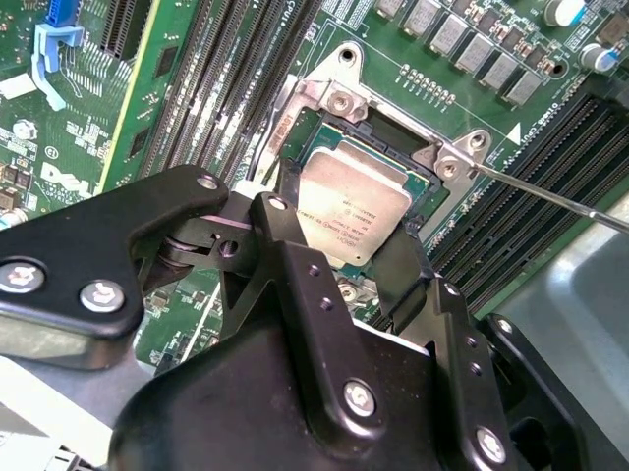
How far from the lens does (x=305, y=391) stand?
6.3 cm

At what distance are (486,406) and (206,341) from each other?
0.522ft

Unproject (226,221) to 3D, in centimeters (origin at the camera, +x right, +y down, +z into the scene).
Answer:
(-2.3, -0.3, 10.2)

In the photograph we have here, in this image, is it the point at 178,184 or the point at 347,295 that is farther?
the point at 347,295

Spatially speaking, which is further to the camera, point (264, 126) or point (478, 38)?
point (264, 126)

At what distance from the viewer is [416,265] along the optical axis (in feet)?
0.419

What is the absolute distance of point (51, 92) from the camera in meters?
0.124

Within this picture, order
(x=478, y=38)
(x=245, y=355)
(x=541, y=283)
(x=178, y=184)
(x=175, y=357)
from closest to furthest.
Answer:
(x=245, y=355) < (x=178, y=184) < (x=478, y=38) < (x=541, y=283) < (x=175, y=357)

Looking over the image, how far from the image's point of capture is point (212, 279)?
0.182 meters

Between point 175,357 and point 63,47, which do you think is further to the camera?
point 175,357

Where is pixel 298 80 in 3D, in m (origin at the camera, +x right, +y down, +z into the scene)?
(-0.005, -0.052, 0.132)

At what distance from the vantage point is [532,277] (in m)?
0.173

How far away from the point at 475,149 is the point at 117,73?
13.0 cm

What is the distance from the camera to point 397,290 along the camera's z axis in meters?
0.132

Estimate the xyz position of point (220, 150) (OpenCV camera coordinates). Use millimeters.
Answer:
(-35, -31, 145)

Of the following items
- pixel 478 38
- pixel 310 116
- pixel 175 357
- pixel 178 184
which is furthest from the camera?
pixel 175 357

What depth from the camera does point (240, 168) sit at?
0.488ft

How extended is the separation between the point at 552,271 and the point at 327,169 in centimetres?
10.9

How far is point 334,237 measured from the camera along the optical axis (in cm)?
15.1

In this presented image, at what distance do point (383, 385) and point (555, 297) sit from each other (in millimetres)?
122

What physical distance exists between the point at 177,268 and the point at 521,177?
0.415 feet

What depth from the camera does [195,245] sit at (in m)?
0.102

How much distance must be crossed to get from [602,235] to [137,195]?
17.1 cm
